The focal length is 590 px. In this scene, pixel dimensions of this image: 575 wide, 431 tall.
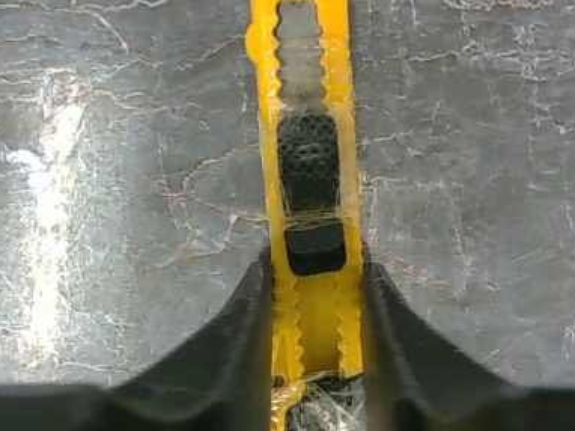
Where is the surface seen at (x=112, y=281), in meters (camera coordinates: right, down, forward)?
(-0.045, 0.017, 0.154)

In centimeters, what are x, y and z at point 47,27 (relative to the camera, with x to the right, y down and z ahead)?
(-5.7, -4.5, 14.2)

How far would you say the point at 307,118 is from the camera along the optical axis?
0.418 ft

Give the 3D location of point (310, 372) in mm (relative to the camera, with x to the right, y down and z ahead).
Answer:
(5, 35, 134)

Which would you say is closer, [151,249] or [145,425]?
[145,425]

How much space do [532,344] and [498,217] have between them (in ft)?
0.127

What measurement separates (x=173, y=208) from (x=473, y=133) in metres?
0.080

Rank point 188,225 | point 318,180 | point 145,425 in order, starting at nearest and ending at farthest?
point 145,425
point 318,180
point 188,225

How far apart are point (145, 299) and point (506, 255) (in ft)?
0.319

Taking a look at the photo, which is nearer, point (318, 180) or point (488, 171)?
point (318, 180)

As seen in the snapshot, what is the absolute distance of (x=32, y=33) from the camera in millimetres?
142

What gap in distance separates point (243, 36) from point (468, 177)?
0.224 feet

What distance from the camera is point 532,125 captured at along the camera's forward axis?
151mm

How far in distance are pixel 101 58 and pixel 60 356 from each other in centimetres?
7.7

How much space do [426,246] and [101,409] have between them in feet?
0.420

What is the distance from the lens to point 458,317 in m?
0.161

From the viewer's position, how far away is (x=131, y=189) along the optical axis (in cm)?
15.0

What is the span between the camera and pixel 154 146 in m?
0.148

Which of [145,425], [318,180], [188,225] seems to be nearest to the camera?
[145,425]

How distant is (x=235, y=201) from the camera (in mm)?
152

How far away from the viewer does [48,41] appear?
0.466 feet

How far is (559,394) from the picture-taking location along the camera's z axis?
0.034m
